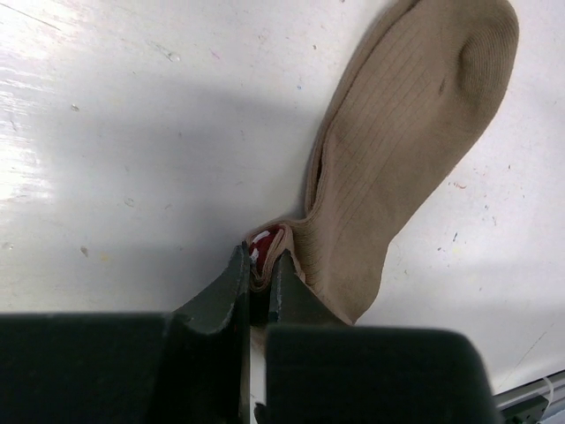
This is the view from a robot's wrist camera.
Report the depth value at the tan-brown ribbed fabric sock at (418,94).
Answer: About 0.172 meters.
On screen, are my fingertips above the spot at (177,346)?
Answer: Yes.
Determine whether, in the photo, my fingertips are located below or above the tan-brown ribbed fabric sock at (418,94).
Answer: Below.
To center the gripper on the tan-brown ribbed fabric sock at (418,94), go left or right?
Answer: Right.
